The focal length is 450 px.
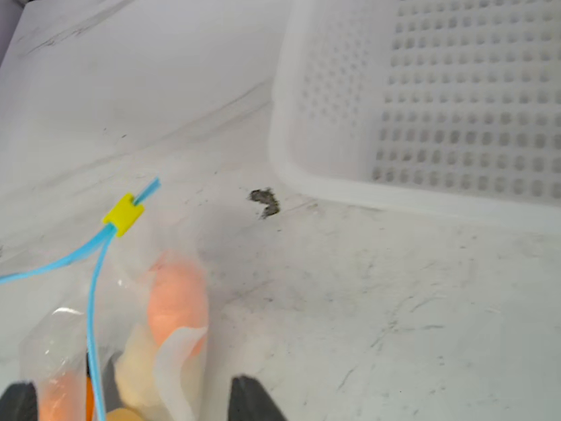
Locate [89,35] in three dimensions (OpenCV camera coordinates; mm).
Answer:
(-270, -235, 591)

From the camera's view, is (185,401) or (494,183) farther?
(494,183)

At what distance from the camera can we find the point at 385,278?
1.282ft

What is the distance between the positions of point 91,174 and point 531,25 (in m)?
0.428

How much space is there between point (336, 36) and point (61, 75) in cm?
41.2

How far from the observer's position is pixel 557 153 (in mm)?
376

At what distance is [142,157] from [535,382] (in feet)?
1.176

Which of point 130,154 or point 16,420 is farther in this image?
point 130,154

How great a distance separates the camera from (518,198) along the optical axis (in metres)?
0.375

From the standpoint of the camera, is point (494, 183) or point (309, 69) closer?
point (309, 69)

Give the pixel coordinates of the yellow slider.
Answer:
(123, 214)

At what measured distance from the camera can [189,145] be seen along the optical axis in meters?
0.480

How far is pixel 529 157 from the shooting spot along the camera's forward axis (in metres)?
0.380

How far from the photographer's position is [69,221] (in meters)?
0.504

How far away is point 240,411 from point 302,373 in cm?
30.5

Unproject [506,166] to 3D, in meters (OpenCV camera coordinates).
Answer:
(0.145, -0.033, 0.382)

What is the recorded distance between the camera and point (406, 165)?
1.316 ft

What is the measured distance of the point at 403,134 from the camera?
16.11 inches
